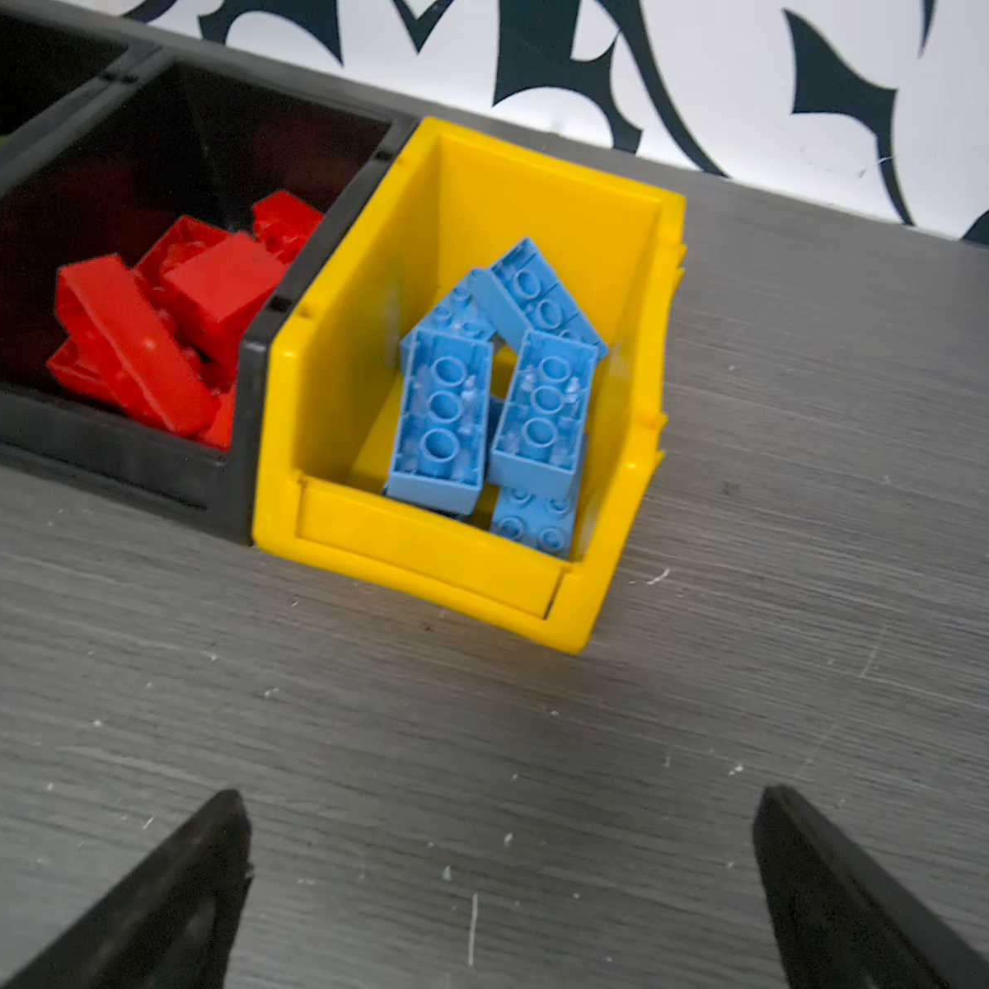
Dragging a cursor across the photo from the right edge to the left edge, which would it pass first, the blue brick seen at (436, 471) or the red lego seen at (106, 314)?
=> the blue brick
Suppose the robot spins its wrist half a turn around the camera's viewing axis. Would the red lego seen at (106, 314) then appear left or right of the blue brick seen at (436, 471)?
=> right
